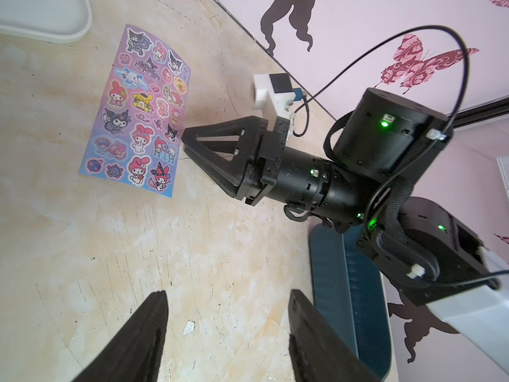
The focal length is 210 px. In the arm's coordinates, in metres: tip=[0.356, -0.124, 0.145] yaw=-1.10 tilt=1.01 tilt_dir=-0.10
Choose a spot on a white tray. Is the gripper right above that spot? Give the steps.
White tray: at (51, 19)
Where the gripper would land: (126, 282)
Error right in the image ~ -0.093 m
Error up in the image ~ 0.200 m
Image right, in the arm's axes = (cos(yaw), sin(yaw)) = (cos(-1.10), sin(-1.10)) = (0.454, -0.891)
Image up, in the arm's axes = (-sin(yaw), cos(yaw)) = (0.891, 0.454)
Move = error right * image right + error up * image up = -0.093 * (0.454, -0.891) + 0.200 * (0.891, 0.454) = (0.136, 0.174) m
Target = tip + move = (0.356, -0.124) + (0.136, 0.174) = (0.492, 0.050) m
Distance to move = sqrt(0.136**2 + 0.174**2) = 0.221 m
Lined up (within 0.02 m)? 0.221 >= 0.02, so no
